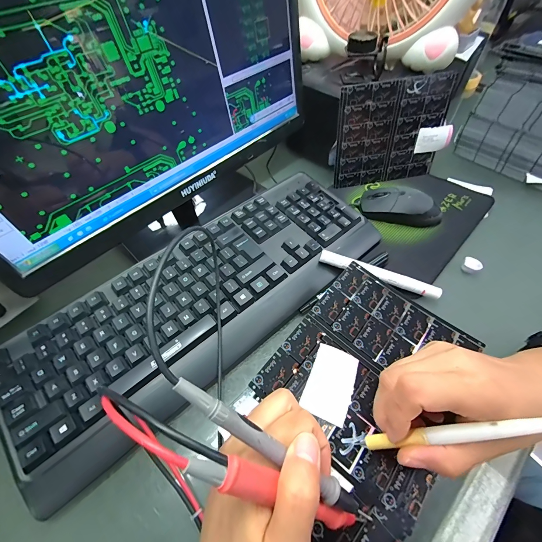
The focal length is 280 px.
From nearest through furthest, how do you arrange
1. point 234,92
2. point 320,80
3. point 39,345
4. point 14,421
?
point 14,421
point 39,345
point 234,92
point 320,80

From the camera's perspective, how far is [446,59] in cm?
41.5

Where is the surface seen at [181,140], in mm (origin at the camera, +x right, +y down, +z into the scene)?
(-104, -151, 322)

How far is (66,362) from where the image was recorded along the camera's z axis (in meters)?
0.261

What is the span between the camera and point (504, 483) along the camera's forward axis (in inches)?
8.92

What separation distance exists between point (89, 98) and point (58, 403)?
0.270 m

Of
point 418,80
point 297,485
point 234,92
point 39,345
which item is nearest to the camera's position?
point 297,485

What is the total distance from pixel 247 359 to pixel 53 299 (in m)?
0.256

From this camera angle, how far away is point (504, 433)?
16.3cm

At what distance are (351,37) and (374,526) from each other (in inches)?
20.61

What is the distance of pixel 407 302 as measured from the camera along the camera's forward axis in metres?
0.280

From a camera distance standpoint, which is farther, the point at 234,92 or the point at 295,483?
the point at 234,92

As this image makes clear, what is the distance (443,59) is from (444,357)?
1.511ft

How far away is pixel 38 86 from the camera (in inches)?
8.62

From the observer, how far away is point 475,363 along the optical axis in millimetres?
181

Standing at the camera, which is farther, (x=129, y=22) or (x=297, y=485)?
(x=129, y=22)

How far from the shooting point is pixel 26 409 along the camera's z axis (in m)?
0.240

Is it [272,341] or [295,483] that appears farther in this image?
[272,341]

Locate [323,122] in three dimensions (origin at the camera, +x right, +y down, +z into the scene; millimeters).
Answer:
(86, -242, 455)

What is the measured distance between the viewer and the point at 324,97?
42.7cm

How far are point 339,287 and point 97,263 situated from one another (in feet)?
1.055

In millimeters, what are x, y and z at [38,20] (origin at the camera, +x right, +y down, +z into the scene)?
(-171, -183, 204)

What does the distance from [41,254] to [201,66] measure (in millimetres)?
256
